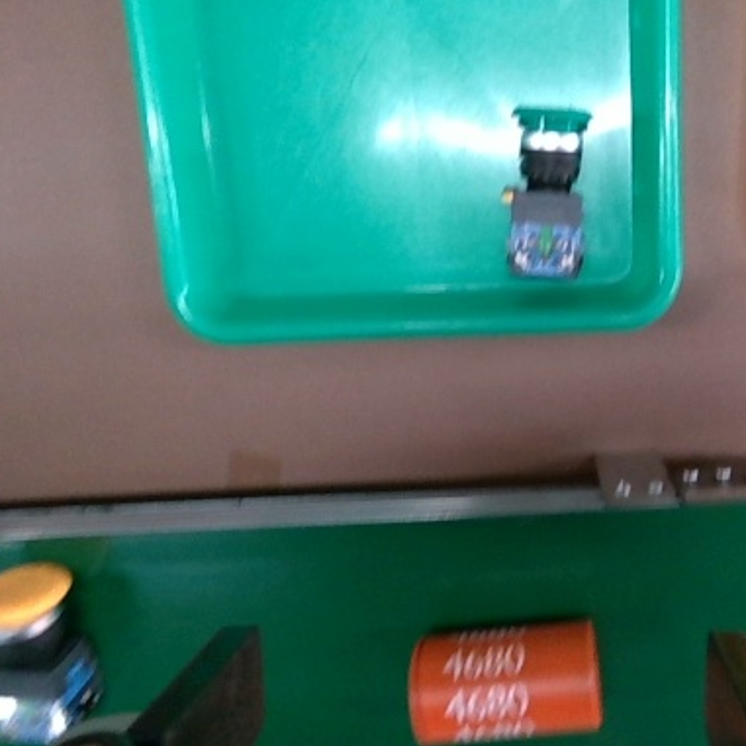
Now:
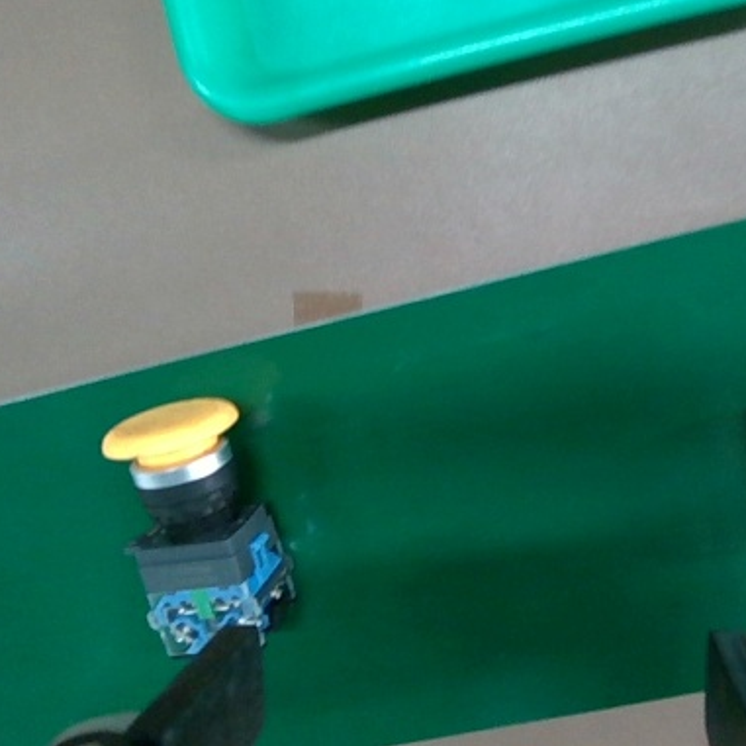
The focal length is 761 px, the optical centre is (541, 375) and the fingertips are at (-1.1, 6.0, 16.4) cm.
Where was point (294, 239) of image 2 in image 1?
[237, 414]
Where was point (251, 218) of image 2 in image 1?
[205, 392]
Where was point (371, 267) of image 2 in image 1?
[295, 443]
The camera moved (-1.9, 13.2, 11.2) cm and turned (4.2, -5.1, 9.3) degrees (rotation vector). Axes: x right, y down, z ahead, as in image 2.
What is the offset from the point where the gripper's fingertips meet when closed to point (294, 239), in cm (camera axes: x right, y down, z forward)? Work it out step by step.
Match in image 1: (237, 414)
Lens distortion: small
Without the rotation = (237, 414) rotated by (-4.2, 5.1, -9.3) degrees = (325, 510)
Shift in y = 510 - 239 = 271 px
Pixels from centre = 510 - 375 = 135 px
Depth = (focal length · move down - pixels from centre · move ahead) / shift = (761 · 13.2 - 135 · 11.2) / 271 = (10045.2 - 1512) / 271 = 8533.2 / 271 = 31.5 cm
Right of the camera = (x - centre x) · depth / focal length = (294 - 541) · 31.5 / 761 = -10.2 cm
Down from the camera = (y - centre y) · depth / focal length = (239 - 375) · 31.5 / 761 = -5.6 cm
Offset = (right, down, depth) - fingertips = (-10.2, -5.6, 31.5) - (-1.1, 6.0, 16.4) = (-9.1, -11.6, 15.1) cm
If I closed now, would that point be between the fingertips? no
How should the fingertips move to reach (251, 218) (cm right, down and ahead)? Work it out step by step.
Match in image 1: (205, 392)
Lens distortion: small
Without the rotation = (205, 392) rotated by (-4.2, 5.1, -9.3) degrees = (292, 494)
Shift in y = 494 - 218 = 276 px
Pixels from centre = 494 - 375 = 119 px
Depth = (focal length · move down - pixels from centre · move ahead) / shift = (761 · 13.2 - 119 · 11.2) / 276 = (10045.2 - 1332.8) / 276 = 8712.4 / 276 = 31.6 cm
Right of the camera = (x - centre x) · depth / focal length = (251 - 541) · 31.6 / 761 = -12.0 cm
Down from the camera = (y - centre y) · depth / focal length = (218 - 375) · 31.6 / 761 = -6.5 cm
Offset = (right, down, depth) - fingertips = (-12.0, -6.5, 31.6) - (-1.1, 6.0, 16.4) = (-10.9, -12.5, 15.2) cm
If I closed now, would that point be between the fingertips? no
